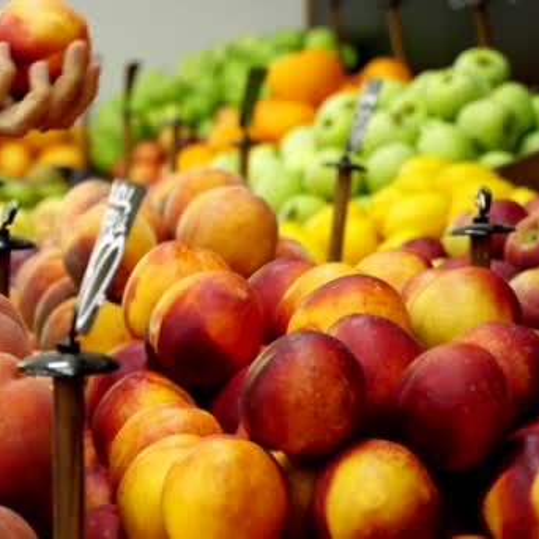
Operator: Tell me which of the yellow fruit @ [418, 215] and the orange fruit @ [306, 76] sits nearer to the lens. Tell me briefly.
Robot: Should be the yellow fruit.
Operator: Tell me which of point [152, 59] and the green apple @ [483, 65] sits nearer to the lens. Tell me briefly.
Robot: Should be the green apple @ [483, 65].
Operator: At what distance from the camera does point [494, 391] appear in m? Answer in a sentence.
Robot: That's 0.96 metres.
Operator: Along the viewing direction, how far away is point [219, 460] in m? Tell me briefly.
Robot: About 0.95 metres from the camera.
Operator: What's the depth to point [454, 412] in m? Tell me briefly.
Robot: 0.95 metres, roughly.
